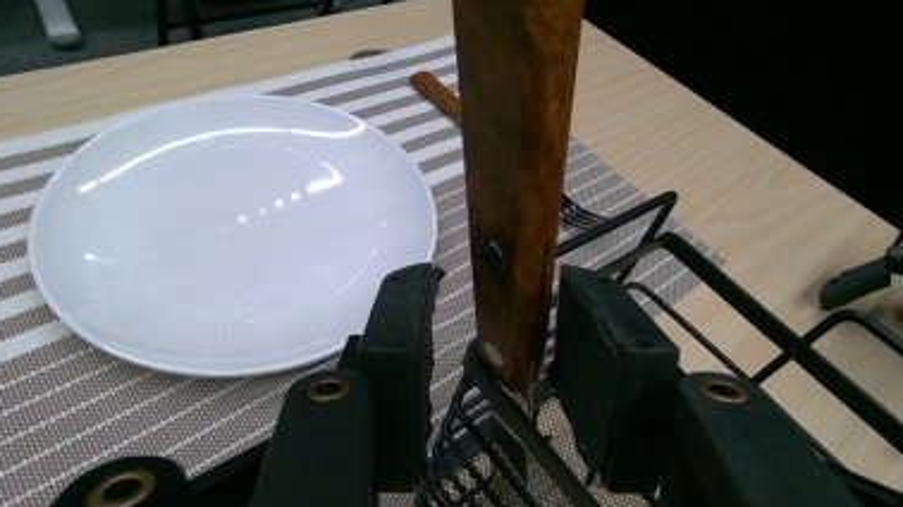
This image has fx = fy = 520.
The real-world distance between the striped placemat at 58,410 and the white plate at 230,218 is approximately 12.1 cm.
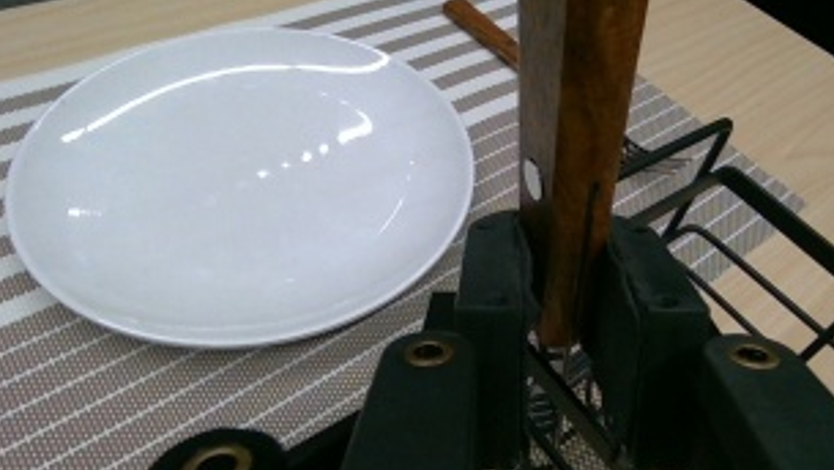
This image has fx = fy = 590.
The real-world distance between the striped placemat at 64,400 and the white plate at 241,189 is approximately 11.1 cm.
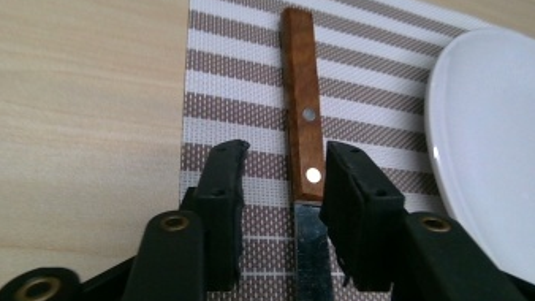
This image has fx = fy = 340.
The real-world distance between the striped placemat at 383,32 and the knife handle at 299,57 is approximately 7.8 cm.
